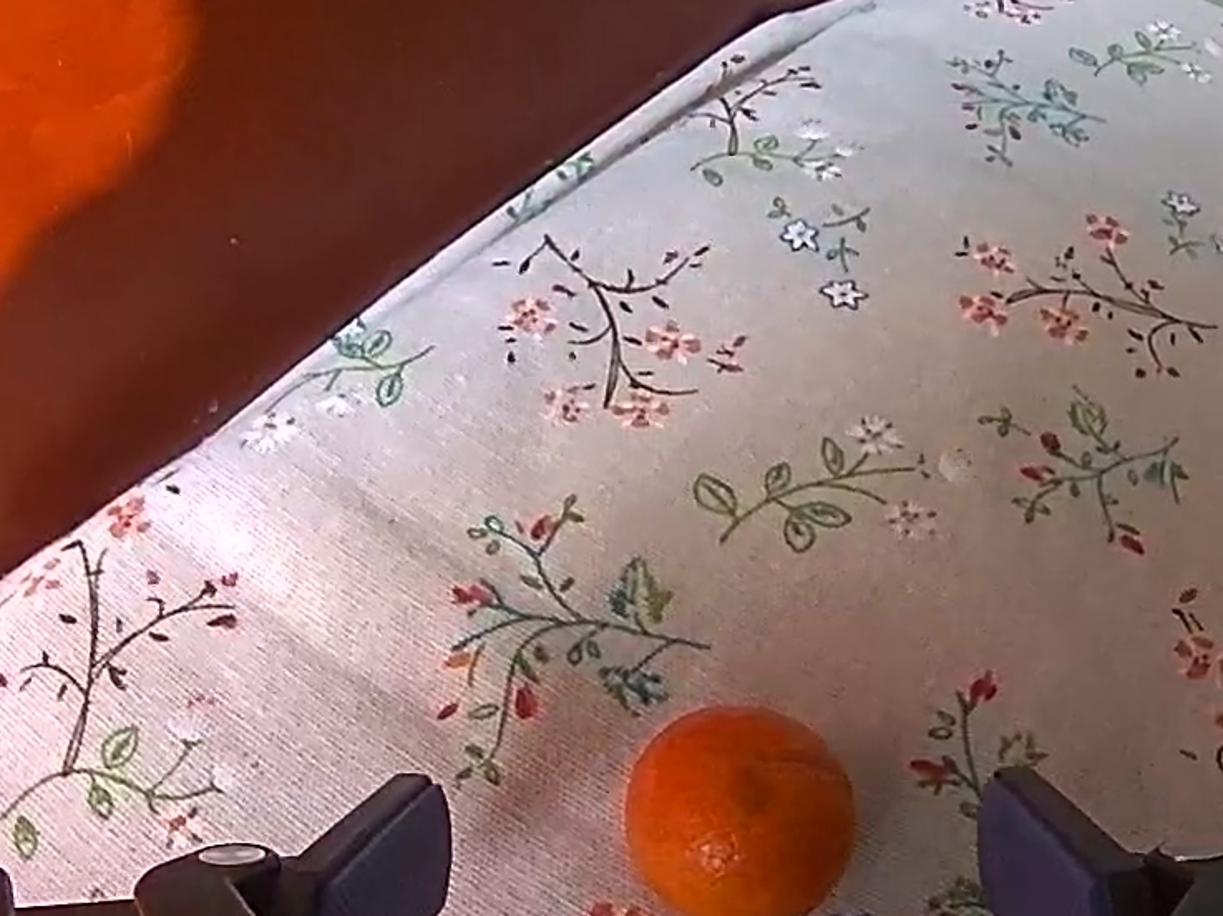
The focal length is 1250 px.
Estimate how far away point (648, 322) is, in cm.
25.4
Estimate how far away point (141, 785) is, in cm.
17.6
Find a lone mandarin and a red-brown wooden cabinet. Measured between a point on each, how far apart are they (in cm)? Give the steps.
Lone mandarin: pixel (740, 817), depth ~ 16.0 cm
Red-brown wooden cabinet: pixel (226, 12), depth ~ 19.0 cm
Difference across the image ~ 15.3 cm
Depth difference = 19.0 - 16.0 = 3.0 cm
Total distance = sqrt(difference across the image**2 + depth difference**2) = sqrt(15.3**2 + 3.0**2) = 15.6 cm
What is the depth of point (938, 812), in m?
0.187
